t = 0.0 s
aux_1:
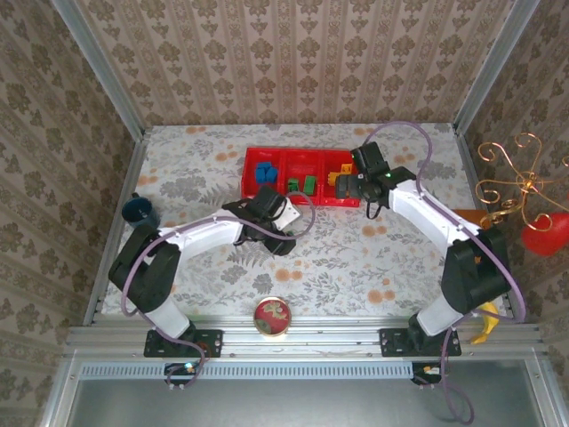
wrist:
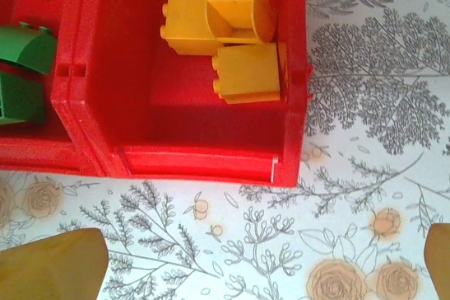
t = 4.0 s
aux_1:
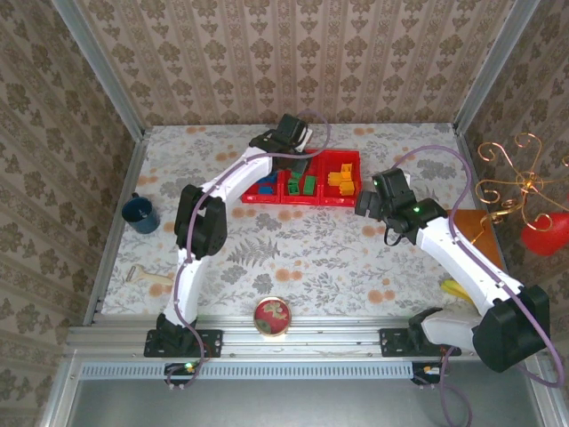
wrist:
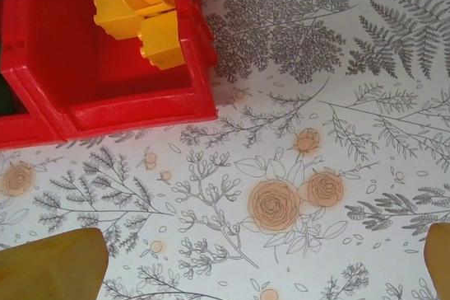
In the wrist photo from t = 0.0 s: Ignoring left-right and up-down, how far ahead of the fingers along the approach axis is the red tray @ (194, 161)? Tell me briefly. 95 millimetres forward.
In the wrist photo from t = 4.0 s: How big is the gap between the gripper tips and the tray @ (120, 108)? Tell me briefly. Something like 179 millimetres.
